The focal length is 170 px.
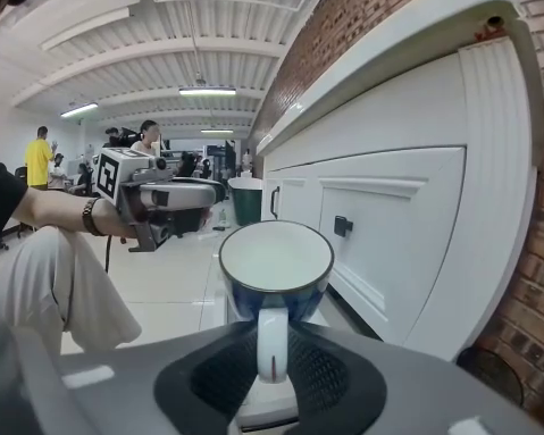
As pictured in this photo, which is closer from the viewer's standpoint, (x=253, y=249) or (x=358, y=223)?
(x=253, y=249)

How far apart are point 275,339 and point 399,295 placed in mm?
157

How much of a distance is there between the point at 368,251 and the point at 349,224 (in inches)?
1.99

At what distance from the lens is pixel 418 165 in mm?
138

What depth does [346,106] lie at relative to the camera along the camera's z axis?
0.25 meters

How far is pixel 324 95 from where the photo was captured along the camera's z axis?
249 millimetres

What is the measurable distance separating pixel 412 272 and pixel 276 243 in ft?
0.49

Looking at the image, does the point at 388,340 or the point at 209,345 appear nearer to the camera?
the point at 209,345

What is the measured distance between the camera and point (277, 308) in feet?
0.30

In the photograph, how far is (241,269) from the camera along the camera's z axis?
0.10 m

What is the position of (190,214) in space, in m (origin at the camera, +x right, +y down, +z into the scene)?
(-0.124, -0.007, 0.249)

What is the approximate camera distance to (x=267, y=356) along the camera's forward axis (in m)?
0.08

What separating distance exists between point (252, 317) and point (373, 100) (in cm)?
28.2

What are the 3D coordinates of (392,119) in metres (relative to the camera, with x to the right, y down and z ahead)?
(0.139, -0.119, 0.166)

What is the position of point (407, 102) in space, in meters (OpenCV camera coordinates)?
(0.143, -0.130, 0.141)

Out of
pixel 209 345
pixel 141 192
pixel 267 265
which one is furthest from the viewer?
pixel 141 192

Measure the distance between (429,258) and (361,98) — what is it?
0.756ft

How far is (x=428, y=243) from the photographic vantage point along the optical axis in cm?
12.6

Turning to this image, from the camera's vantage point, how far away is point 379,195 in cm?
19.3

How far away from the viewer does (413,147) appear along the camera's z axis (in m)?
0.14

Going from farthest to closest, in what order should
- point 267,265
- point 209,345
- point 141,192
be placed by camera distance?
1. point 141,192
2. point 267,265
3. point 209,345

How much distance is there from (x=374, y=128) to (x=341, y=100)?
0.306 ft

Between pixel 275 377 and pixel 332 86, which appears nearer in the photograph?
pixel 275 377
